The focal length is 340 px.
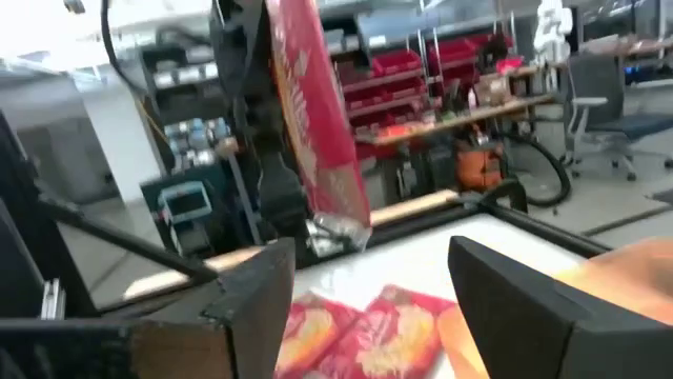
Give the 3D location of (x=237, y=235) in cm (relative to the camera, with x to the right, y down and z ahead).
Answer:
(-78.7, 34.4, 264.8)

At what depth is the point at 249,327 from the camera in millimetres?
67

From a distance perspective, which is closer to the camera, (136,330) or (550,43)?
(136,330)

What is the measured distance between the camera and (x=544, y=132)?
11.401ft

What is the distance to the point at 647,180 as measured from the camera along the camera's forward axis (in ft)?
8.18

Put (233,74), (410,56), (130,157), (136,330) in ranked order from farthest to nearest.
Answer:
(130,157) → (410,56) → (233,74) → (136,330)

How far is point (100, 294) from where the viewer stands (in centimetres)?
268.7

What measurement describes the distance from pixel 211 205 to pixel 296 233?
6.873 feet

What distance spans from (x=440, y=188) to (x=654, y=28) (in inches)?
164.70

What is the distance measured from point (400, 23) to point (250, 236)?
3653mm

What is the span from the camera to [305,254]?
1.916 ft

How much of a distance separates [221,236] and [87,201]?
292.3 cm

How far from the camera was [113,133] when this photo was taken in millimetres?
4363

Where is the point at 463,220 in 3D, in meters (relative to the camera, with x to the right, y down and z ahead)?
(0.231, 0.054, 0.624)

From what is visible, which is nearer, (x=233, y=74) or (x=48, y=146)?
(x=233, y=74)

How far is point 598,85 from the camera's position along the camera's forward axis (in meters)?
2.73

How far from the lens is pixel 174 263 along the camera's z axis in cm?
54.3

